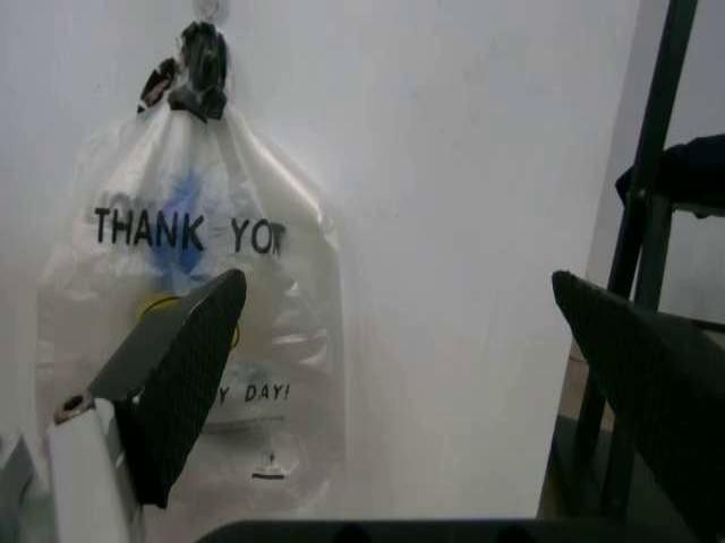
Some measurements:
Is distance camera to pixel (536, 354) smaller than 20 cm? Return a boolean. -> False
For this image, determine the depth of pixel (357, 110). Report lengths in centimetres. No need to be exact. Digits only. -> 44
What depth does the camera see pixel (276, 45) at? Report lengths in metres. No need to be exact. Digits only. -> 0.43
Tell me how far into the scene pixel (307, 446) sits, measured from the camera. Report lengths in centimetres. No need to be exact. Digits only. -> 43
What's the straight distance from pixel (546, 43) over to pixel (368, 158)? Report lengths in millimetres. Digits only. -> 240
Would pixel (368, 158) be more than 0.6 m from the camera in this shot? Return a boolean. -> False
